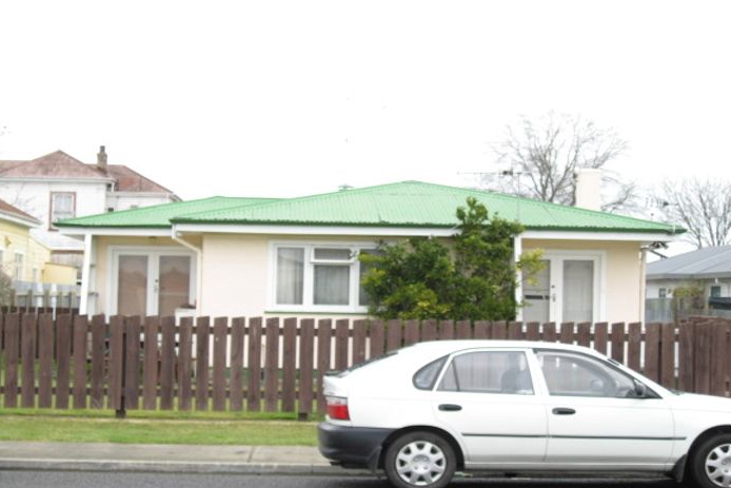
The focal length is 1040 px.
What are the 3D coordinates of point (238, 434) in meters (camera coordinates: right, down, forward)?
(-1.53, 2.29, 12.48)

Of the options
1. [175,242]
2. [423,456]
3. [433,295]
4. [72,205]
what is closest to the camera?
[423,456]

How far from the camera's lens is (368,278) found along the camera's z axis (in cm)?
1740

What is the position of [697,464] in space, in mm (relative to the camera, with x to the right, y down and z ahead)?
(3011, 1995, 9420)

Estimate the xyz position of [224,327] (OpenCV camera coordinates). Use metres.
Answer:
(-1.87, 1.11, 13.82)

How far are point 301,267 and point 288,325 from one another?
4.48 m

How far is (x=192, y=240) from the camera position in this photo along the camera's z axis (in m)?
19.0

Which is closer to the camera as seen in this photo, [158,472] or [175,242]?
[158,472]

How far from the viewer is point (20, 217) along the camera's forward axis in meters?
35.1

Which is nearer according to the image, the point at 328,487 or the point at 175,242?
the point at 328,487

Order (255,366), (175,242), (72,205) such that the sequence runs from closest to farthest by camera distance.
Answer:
(255,366) → (175,242) → (72,205)

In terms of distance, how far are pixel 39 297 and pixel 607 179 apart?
39555 mm

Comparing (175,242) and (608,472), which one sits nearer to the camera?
(608,472)

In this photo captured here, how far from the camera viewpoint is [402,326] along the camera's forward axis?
13.7 meters

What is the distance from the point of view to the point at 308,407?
45.2ft

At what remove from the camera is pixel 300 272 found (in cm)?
1814

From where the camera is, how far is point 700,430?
30.9 feet

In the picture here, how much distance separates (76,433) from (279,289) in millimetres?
6276

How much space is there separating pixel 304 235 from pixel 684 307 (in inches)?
1121

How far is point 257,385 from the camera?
1370 cm

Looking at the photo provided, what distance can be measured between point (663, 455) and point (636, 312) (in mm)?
9311

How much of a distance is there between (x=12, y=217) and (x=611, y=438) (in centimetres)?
2839

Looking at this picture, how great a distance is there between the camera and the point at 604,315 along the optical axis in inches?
725
